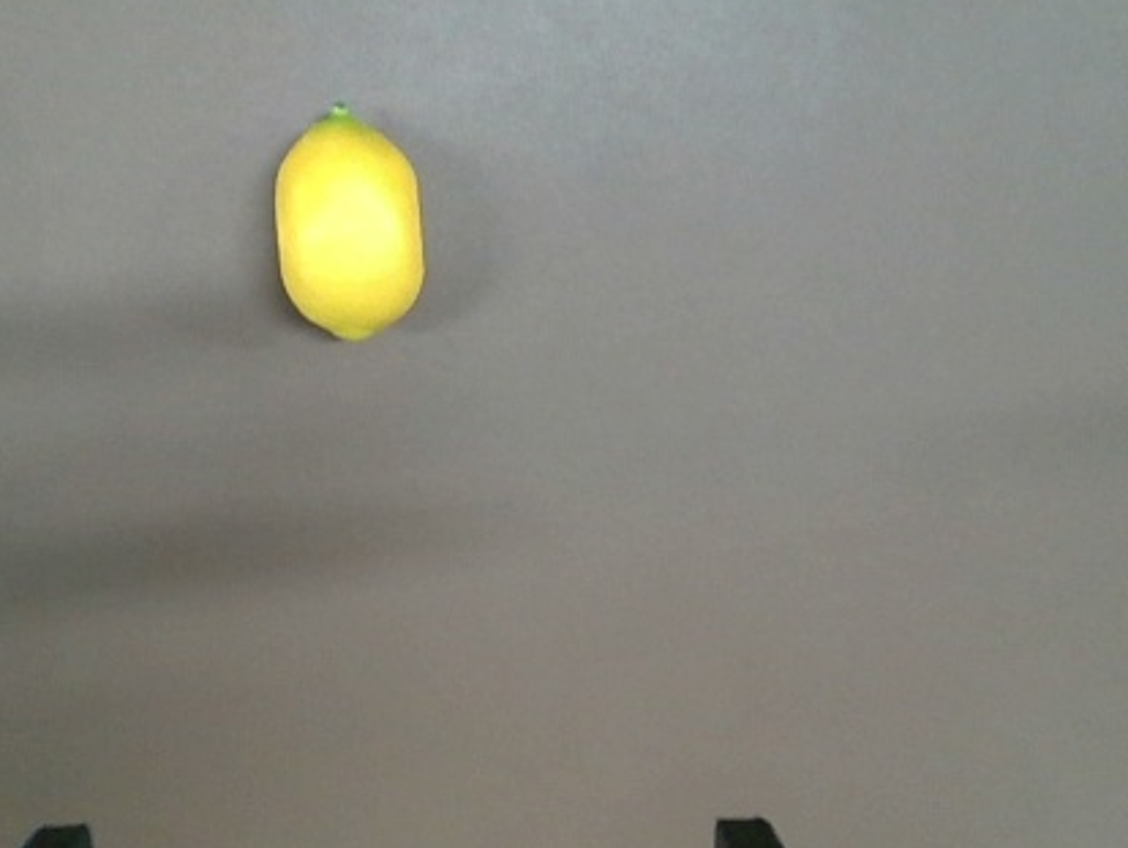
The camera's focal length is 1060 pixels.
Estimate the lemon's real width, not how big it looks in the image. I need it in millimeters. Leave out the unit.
56
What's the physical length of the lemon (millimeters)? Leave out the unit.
94
